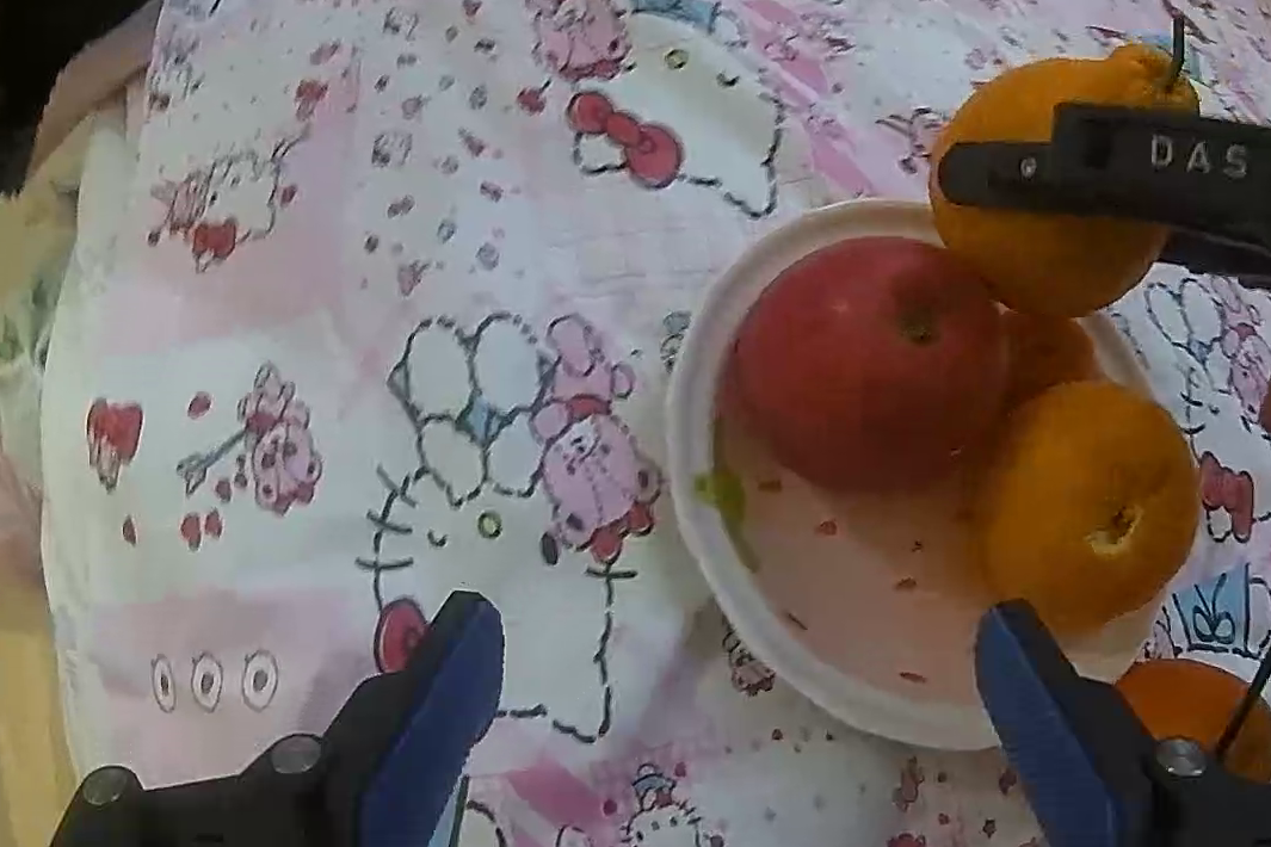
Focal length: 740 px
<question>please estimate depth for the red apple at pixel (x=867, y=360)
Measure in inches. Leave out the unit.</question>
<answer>7.8</answer>
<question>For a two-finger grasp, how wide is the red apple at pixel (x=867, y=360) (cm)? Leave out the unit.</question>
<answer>8.1</answer>
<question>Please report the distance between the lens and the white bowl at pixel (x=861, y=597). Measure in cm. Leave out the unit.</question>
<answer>23.9</answer>
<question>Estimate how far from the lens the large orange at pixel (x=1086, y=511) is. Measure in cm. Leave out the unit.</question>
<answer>20.1</answer>
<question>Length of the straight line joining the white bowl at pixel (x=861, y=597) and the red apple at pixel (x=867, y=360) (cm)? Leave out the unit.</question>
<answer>8.6</answer>
